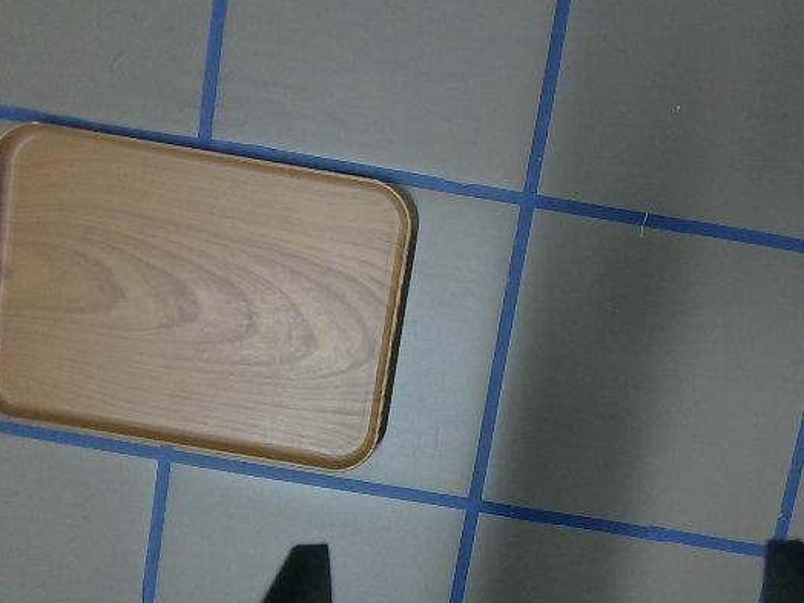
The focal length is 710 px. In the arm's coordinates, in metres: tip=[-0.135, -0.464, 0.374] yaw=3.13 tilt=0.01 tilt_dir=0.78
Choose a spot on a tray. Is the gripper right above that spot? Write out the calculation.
Tray: at (192, 296)
Where the gripper would land: (506, 323)
Error right in the image ≈ -0.236 m
Error up in the image ≈ 0.022 m
Image right, in the arm's axes = (cos(yaw), sin(yaw)) = (cos(3.13), sin(3.13)) = (-1.000, 0.012)
Image up, in the arm's axes = (-sin(yaw), cos(yaw)) = (-0.012, -1.000)
Move = error right × image right + error up × image up = -0.236 × (-1.000, 0.012) + 0.022 × (-0.012, -1.000) = (0.236, -0.025) m
New position = tip + move = (-0.135, -0.464) + (0.236, -0.025) = (0.101, -0.489) m
Length of the move = √(0.236² + (-0.025)²) = 0.237 m
Lined up (within 0.02 m)? 0.237 ≥ 0.02, so no
